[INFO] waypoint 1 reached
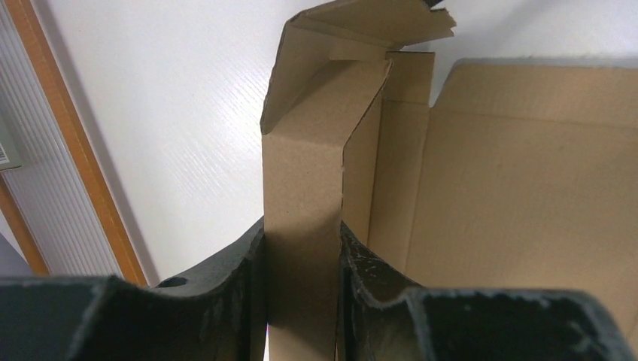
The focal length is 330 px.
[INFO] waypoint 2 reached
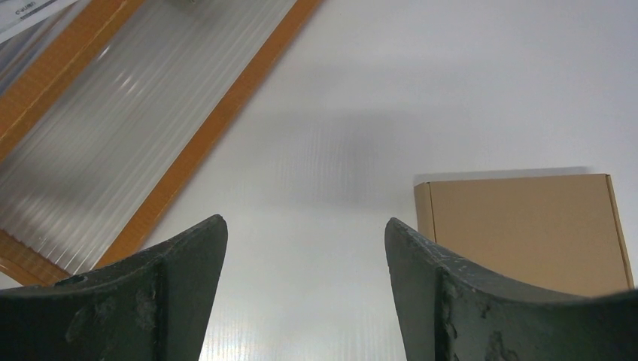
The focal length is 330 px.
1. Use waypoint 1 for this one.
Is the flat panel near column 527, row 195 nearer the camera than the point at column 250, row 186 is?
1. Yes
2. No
1.
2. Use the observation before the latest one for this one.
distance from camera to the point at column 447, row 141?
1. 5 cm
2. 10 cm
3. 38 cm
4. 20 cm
4.
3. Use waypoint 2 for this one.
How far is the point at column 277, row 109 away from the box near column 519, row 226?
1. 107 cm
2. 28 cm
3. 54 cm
2.
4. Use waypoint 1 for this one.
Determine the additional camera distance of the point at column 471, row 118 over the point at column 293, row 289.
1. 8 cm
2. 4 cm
1.
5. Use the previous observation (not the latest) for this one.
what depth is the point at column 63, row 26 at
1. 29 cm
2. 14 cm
1.
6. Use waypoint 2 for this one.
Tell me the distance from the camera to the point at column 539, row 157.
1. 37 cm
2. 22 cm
1.
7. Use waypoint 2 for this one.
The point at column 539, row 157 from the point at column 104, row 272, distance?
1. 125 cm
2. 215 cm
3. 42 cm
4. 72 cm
3.
